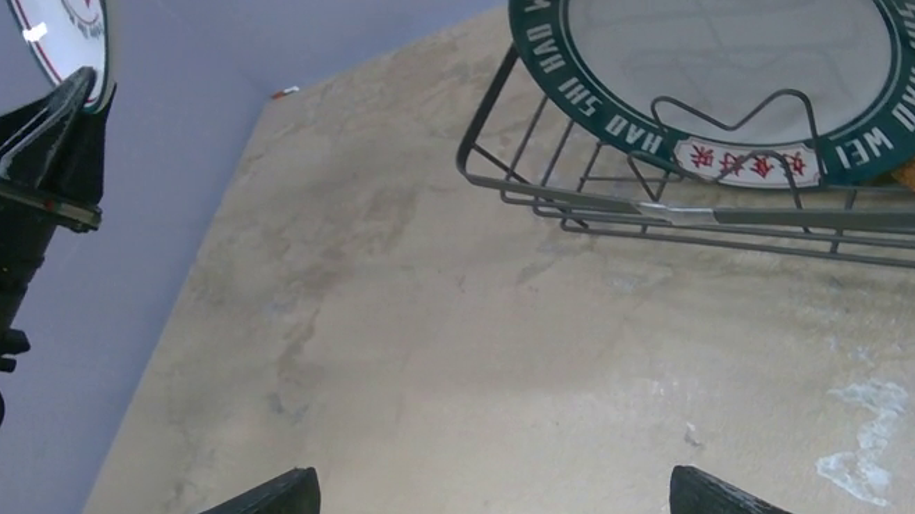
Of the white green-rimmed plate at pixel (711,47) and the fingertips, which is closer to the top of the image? The white green-rimmed plate at pixel (711,47).
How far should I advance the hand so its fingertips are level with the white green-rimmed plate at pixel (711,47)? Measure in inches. Approximately 8.4 in.
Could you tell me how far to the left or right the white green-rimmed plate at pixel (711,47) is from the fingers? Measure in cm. 10.5 cm to the right.
